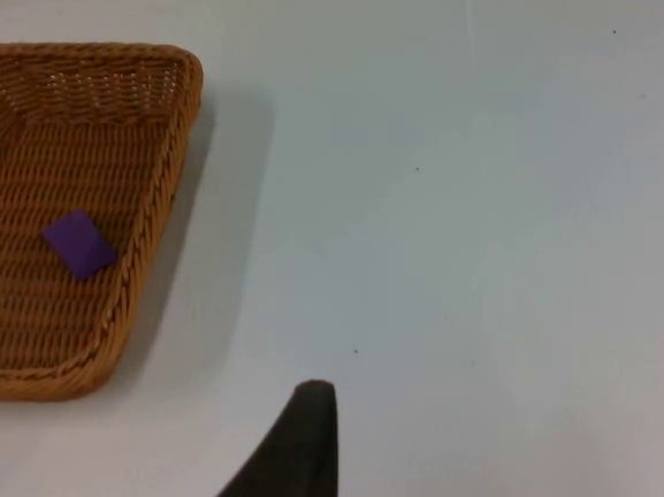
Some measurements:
To put the basket @ <98, 116> at the purple block @ <75, 238>, which way in the frame must it move? Answer with up or down. Down
Is the purple block @ <75, 238> too wide for fingers limited to a 7 centimeters opening? Answer yes or no. No
State which way the basket @ <98, 116> must move sideways for it to be horizontally centred in the photo. Right
Considering only horizontal position, should the purple block @ <75, 238> be moved right or left to be centred in the frame? Right
